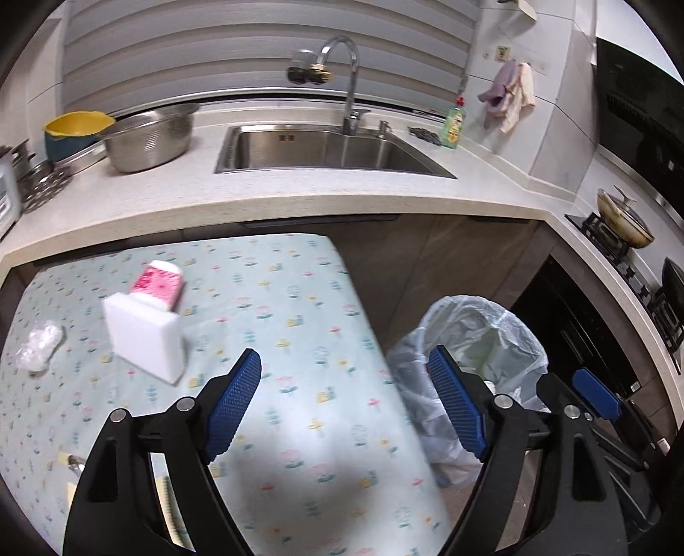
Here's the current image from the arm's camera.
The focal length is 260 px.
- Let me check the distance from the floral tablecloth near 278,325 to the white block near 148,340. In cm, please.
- ~15.1 centimeters
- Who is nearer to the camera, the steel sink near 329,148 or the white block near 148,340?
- The white block
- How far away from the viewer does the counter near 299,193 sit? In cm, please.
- ~40.1 centimeters
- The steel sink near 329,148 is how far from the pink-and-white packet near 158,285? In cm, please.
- ~73.4 centimeters
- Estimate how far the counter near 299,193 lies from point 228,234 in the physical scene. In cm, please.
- ~13.9 centimeters
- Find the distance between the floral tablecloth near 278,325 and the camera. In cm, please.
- ~29.9 centimeters
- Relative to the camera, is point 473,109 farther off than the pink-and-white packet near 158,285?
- Yes
